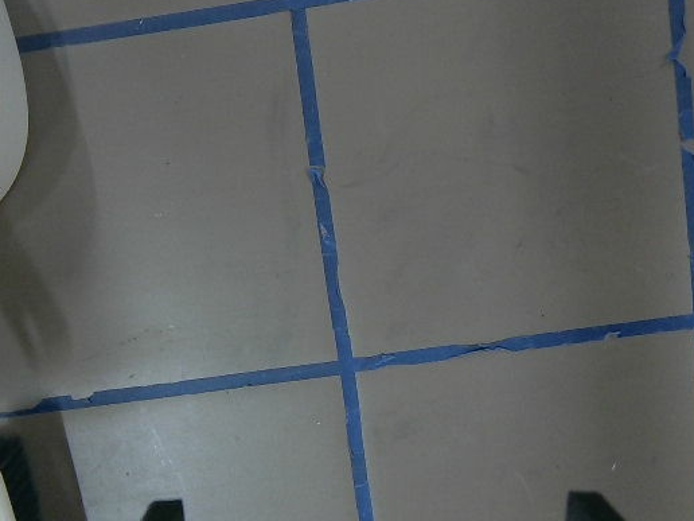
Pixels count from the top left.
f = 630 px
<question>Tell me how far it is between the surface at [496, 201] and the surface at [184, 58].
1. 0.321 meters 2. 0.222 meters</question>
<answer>2.</answer>
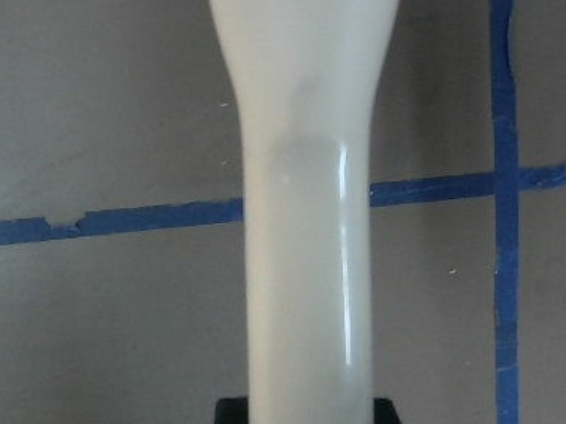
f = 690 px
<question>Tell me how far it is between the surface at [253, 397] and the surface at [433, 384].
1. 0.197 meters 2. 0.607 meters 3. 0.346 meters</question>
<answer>1.</answer>
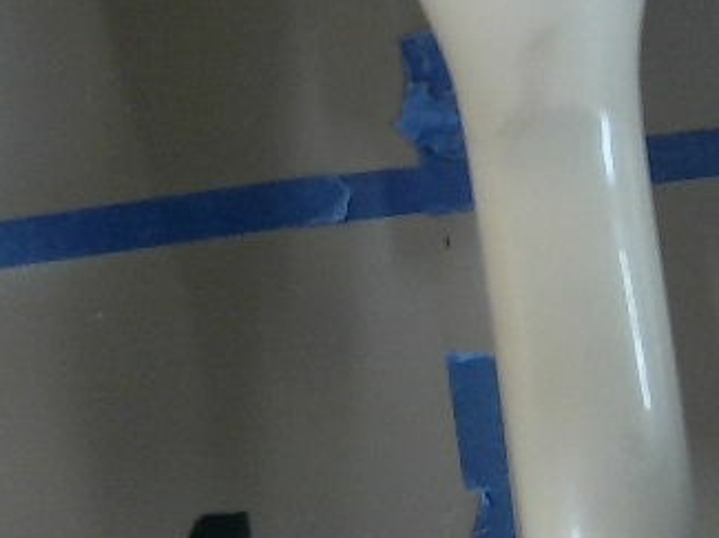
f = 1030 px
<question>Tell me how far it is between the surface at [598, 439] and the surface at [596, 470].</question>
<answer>0.004 meters</answer>
